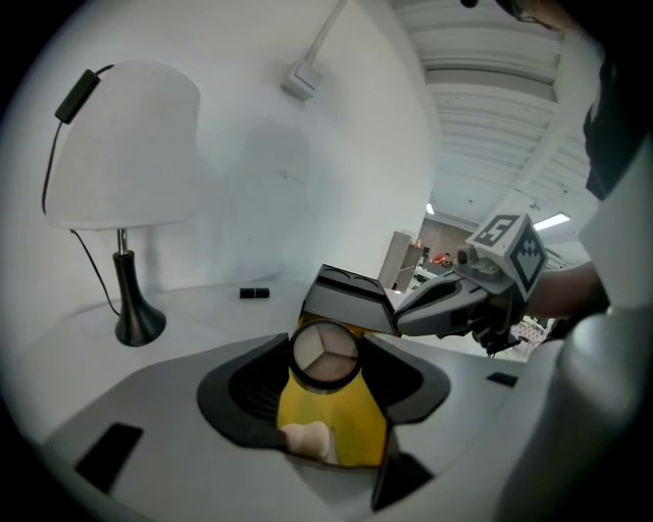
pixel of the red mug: not in the image
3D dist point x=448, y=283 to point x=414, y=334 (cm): 8.3
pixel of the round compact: x=324, y=356
